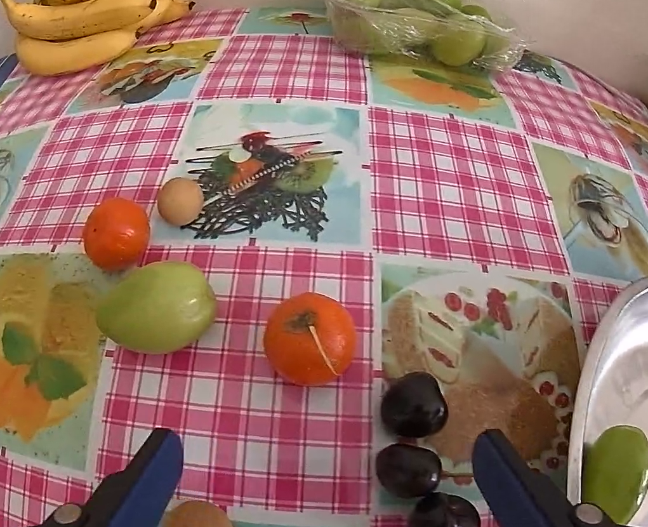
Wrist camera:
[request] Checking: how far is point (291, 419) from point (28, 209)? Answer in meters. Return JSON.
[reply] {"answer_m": 0.225}
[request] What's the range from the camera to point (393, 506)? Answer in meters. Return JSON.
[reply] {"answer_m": 0.136}
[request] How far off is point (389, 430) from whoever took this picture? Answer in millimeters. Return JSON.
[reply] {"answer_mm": 154}
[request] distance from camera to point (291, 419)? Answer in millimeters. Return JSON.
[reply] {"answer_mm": 155}
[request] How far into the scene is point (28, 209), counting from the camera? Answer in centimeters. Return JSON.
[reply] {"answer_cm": 21.0}
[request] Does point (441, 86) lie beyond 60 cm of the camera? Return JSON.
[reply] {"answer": false}
